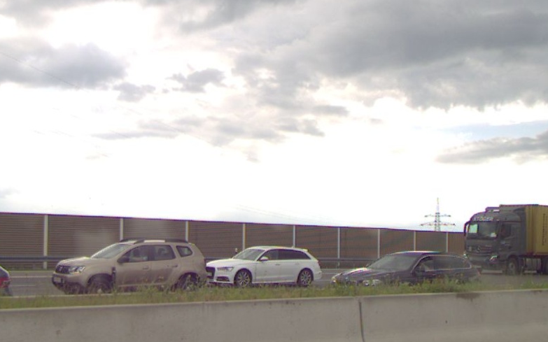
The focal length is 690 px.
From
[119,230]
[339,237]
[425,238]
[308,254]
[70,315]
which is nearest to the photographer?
[70,315]

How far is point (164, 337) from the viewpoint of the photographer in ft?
21.4

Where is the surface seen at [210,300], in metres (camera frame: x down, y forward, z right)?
(1.27, 6.93, -0.65)

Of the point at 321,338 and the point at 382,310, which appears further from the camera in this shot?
the point at 382,310

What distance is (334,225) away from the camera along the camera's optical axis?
54839 millimetres

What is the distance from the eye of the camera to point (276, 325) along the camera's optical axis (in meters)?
7.44

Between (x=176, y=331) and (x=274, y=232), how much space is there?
43490mm

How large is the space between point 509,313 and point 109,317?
612 cm

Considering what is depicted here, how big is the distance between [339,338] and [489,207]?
119 ft

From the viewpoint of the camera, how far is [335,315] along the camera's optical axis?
316 inches

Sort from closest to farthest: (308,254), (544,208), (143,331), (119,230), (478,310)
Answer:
(143,331) < (478,310) < (308,254) < (119,230) < (544,208)

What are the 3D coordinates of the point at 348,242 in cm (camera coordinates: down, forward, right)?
(550, 5593, 580)

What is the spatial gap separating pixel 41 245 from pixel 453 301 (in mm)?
31650

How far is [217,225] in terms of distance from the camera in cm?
4620

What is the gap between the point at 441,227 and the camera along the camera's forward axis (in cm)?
6534

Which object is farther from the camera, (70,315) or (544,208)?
(544,208)

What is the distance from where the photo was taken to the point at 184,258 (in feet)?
61.9

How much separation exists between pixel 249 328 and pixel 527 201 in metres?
39.8

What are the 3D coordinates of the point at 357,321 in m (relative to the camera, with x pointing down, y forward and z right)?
(1.71, 8.23, 0.97)

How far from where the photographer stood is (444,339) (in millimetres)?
8959

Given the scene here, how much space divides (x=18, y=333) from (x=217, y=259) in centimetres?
1387

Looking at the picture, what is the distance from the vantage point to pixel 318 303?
791 cm

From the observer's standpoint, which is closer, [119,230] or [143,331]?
[143,331]
